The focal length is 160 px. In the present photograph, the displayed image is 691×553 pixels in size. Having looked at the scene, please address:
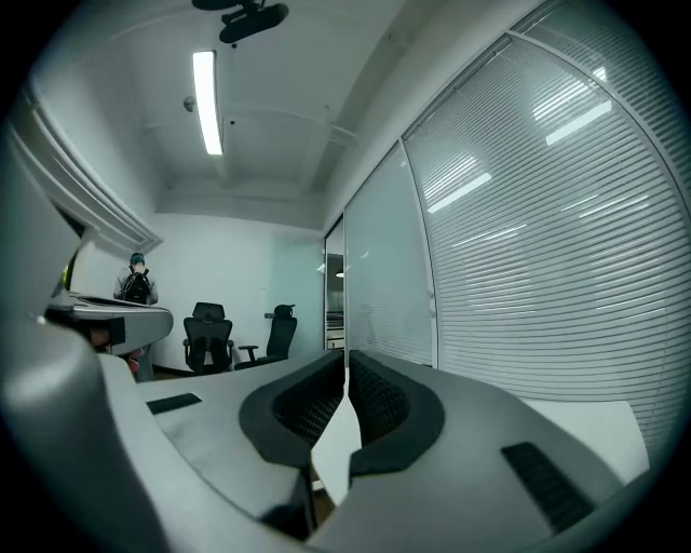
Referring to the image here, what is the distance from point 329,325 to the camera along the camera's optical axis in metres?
2.63

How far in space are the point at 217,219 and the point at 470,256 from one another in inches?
127.55

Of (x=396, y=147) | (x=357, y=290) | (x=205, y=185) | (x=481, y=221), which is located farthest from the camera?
(x=205, y=185)

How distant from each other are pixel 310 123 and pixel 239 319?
2.91 meters

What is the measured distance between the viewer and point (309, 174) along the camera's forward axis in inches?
97.34

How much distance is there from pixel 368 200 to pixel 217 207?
2.59 m

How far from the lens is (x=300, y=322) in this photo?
8.023 ft

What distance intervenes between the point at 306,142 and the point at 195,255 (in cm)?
241.8

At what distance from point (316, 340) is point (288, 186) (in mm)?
2818

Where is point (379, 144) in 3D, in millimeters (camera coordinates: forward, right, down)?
(1258, 292, -1198)

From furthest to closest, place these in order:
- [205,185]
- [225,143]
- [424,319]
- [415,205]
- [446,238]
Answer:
[205,185] > [225,143] > [415,205] > [424,319] > [446,238]

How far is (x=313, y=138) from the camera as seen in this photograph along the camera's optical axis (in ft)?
6.04

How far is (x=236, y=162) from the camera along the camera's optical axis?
2.13 metres

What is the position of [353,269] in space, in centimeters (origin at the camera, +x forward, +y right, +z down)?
(165.0, 6.0, -5.0)

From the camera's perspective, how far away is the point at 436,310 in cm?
75.9

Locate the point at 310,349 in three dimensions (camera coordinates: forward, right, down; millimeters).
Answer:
(2437, -593, 1197)

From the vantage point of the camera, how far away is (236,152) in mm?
1943

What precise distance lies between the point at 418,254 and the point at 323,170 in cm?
251.1

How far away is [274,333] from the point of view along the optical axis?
1.94 metres

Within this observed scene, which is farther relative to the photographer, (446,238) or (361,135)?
(361,135)

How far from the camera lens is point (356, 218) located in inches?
64.82

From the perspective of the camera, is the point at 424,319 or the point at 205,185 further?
the point at 205,185
